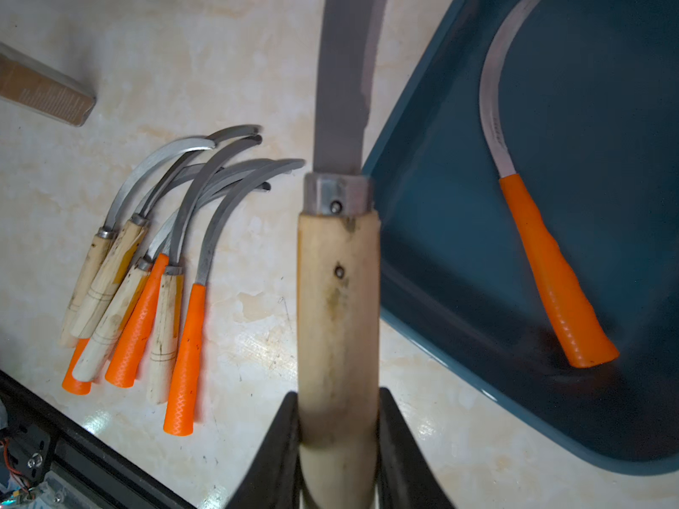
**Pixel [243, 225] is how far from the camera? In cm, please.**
30.4 cm.

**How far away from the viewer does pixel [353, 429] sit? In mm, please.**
71 mm.

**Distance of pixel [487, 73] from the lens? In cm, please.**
23.9 cm.

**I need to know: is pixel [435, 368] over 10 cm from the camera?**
Yes.

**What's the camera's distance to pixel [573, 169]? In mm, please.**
231 mm.

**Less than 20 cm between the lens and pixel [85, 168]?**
No.

